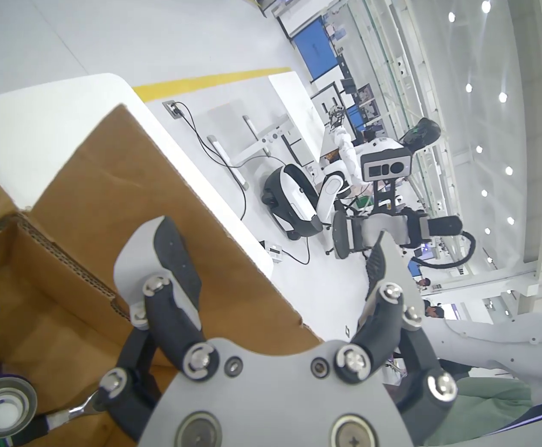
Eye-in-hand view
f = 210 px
- camera to point (67, 234) distance pls
In meters, please. Digits only.
= 0.13
- For this image, determine the depth of point (299, 89). In meters, please. Digits only.
= 1.58
- What distance is there between point (299, 89) and point (477, 196) (meters)? Digits only.
= 6.41
- what is distance of point (399, 89) to the camera
In meters, please. Digits only.
= 4.94
- Guess how far point (143, 68) is from the lens. In meters, please. Digits only.
= 1.28
